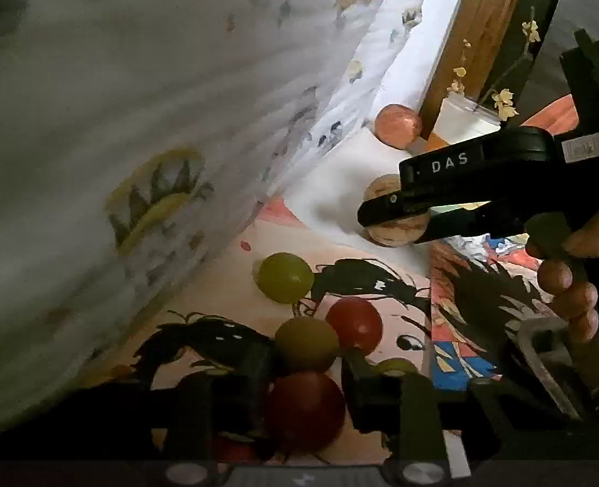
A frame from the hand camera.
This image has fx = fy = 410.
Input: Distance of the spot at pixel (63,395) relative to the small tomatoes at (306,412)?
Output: 2.9 inches
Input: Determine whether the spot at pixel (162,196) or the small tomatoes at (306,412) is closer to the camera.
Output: The spot at pixel (162,196)
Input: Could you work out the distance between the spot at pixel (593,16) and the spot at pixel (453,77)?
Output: 16.3 inches
